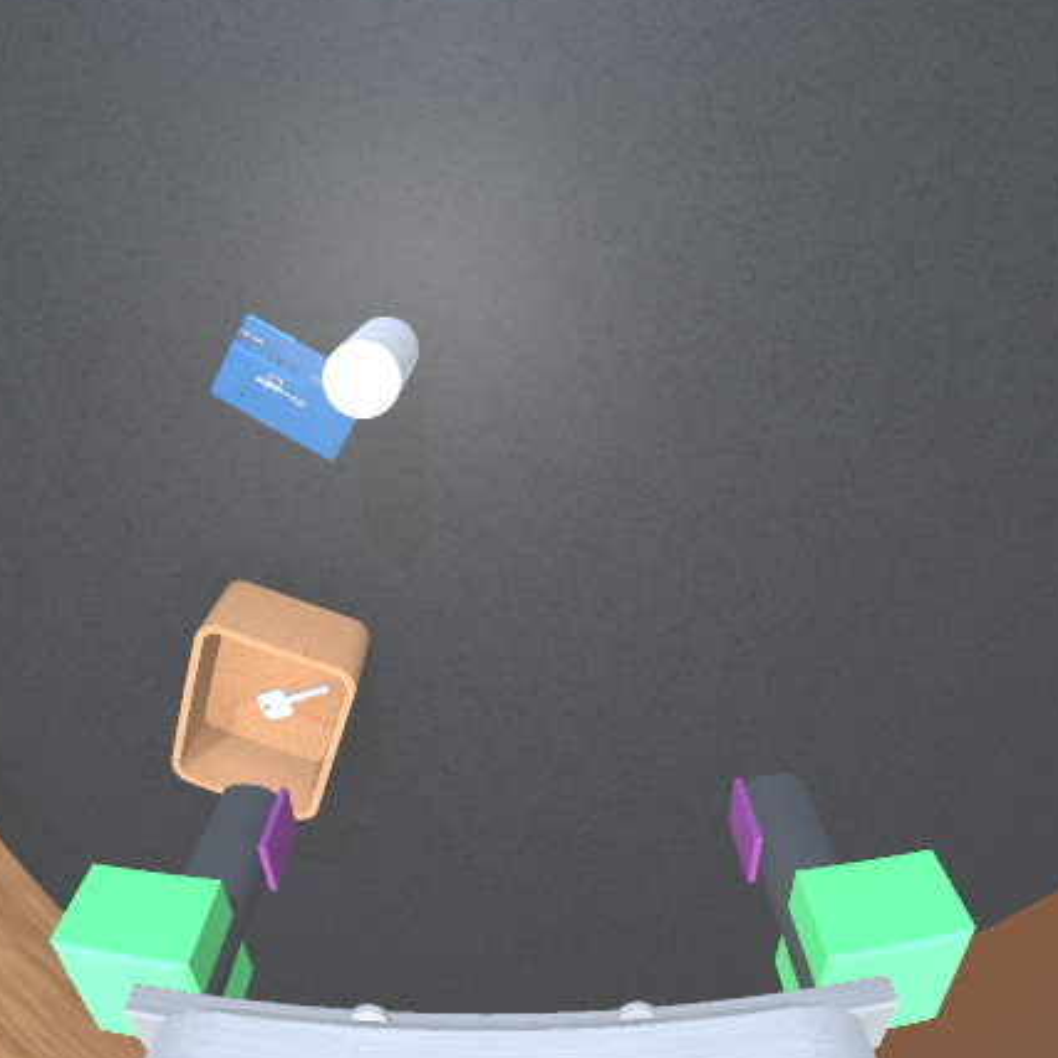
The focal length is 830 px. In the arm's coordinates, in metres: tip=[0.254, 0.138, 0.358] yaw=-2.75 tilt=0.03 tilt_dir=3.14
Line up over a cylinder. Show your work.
Cylinder: pixel (370, 367)
Where the gripper would land: (504, 395)
Error right in the image ≈ -0.061 m
Error up in the image ≈ 0.035 m
Image right, in the arm's axes = (cos(yaw), sin(yaw)) = (cos(-2.75), sin(-2.75)) = (-0.924, -0.382)
Image up, in the arm's axes = (-sin(yaw), cos(yaw)) = (0.382, -0.924)
Move = error right × image right + error up × image up = -0.061 × (-0.924, -0.382) + 0.035 × (0.382, -0.924) = (0.070, -0.009) m
Target = tip + move = (0.254, 0.138) + (0.070, -0.009) = (0.324, 0.129) m
Distance to move = √(0.070² + (-0.009)²) = 0.071 m
Lined up before the move (within 0.02 m)? 0.071 ≥ 0.02, so no
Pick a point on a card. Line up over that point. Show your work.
Card: pixel (281, 387)
Where the gripper would land: (504, 395)
Error right in the image ≈ -0.130 m
Error up in the image ≈ 0.010 m
Image right, in the arm's axes = (cos(yaw), sin(yaw)) = (cos(-2.75), sin(-2.75)) = (-0.924, -0.382)
Image up, in the arm's axes = (-sin(yaw), cos(yaw)) = (0.382, -0.924)
Move = error right × image right + error up × image up = -0.130 × (-0.924, -0.382) + 0.010 × (0.382, -0.924) = (0.124, 0.040) m
Target = tip + move = (0.254, 0.138) + (0.124, 0.040) = (0.378, 0.178) m
Distance to move = √(0.124² + 0.040²) = 0.130 m
Lined up before the move (within 0.02 m)? 0.130 ≥ 0.02, so no
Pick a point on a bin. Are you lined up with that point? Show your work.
Bin: pixel (246, 672)
Where the gripper would land: (504, 395)
Error right in the image ≈ -0.180 m
Error up in the image ≈ -0.181 m
Image right, in the arm's axes = (cos(yaw), sin(yaw)) = (cos(-2.75), sin(-2.75)) = (-0.924, -0.382)
Image up, in the arm's axes = (-sin(yaw), cos(yaw)) = (0.382, -0.924)
Move = error right × image right + error up × image up = -0.180 × (-0.924, -0.382) + (-0.181) × (0.382, -0.924) = (0.097, 0.236) m
Target = tip + move = (0.254, 0.138) + (0.097, 0.236) = (0.351, 0.374) m
Distance to move = √(0.097² + 0.236²) = 0.255 m
Lined up (within 0.02 m)? 0.255 ≥ 0.02, so no
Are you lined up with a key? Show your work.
Key: pixel (286, 699)
Where the gripper would land: (504, 395)
Error right in the image ≈ -0.154 m
Error up in the image ≈ -0.200 m
Image right, in the arm's axes = (cos(yaw), sin(yaw)) = (cos(-2.75), sin(-2.75)) = (-0.924, -0.382)
Image up, in the arm's axes = (-sin(yaw), cos(yaw)) = (0.382, -0.924)
Move = error right × image right + error up × image up = -0.154 × (-0.924, -0.382) + (-0.200) × (0.382, -0.924) = (0.066, 0.244) m
Target = tip + move = (0.254, 0.138) + (0.066, 0.244) = (0.320, 0.382) m
Distance to move = √(0.066² + 0.244²) = 0.253 m
Lined up (within 0.02 m)? 0.253 ≥ 0.02, so no
